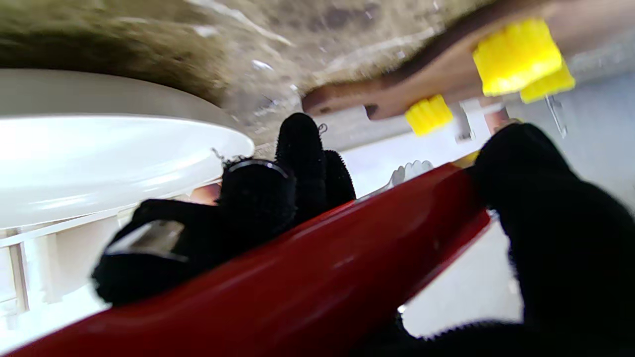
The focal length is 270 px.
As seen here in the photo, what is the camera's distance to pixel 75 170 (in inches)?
8.86

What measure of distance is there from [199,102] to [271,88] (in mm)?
64

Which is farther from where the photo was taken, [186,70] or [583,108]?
[583,108]

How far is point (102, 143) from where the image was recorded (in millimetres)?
195

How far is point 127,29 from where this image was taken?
109mm

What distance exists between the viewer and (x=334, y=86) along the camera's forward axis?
8.85 inches

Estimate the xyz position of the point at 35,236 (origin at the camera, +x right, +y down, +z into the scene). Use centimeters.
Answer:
(-57.4, 12.5, 56.0)

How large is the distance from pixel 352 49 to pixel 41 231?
72.9cm

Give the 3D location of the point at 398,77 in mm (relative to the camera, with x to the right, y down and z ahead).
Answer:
(77, -86, 232)

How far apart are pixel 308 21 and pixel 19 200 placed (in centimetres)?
28.4

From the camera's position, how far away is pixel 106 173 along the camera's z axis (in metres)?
0.249

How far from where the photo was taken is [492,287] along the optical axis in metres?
0.689

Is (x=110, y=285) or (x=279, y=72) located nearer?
(x=110, y=285)

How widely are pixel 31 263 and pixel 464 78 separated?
0.835 meters

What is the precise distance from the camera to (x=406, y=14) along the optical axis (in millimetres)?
153

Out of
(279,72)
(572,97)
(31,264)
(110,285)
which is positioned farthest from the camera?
(572,97)

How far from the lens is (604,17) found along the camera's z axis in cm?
20.9
